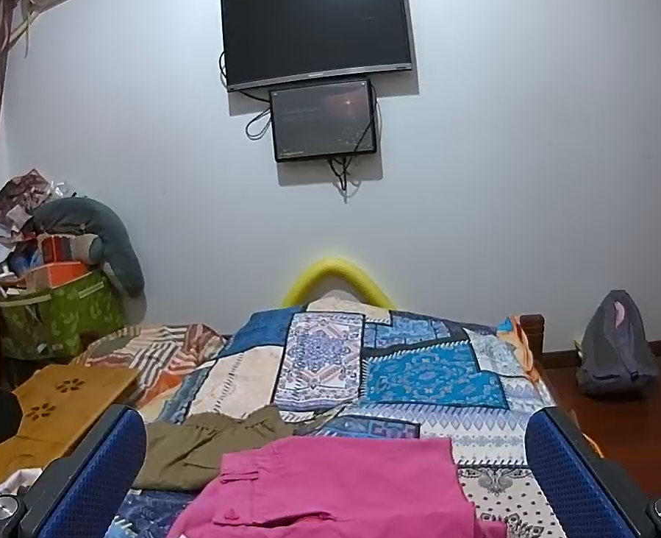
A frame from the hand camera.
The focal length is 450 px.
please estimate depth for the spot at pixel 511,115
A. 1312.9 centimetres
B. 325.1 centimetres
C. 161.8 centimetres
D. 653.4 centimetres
C. 161.8 centimetres
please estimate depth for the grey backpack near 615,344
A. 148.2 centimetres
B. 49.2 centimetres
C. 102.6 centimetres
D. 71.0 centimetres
A. 148.2 centimetres
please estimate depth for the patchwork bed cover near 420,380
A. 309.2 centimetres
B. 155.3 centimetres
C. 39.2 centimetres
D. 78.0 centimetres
D. 78.0 centimetres
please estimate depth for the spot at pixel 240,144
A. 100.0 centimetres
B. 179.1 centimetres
B. 179.1 centimetres
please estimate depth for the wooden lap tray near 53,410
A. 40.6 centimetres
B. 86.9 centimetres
B. 86.9 centimetres
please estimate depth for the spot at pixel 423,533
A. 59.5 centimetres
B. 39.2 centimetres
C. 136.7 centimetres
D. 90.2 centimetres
B. 39.2 centimetres
